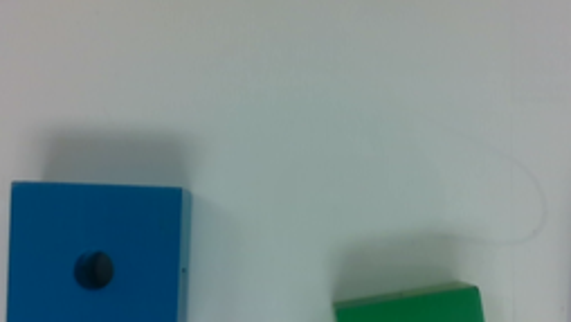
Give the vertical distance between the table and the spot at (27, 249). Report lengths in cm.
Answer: 2.8 cm.
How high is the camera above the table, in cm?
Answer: 30.8 cm.
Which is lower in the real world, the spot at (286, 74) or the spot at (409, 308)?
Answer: The spot at (286, 74).
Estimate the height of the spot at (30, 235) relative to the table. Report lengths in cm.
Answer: 2.8 cm.
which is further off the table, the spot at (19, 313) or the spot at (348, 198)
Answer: The spot at (19, 313).
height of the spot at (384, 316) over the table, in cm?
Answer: 2.8 cm.
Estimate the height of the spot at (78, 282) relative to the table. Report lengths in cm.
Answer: 2.8 cm.
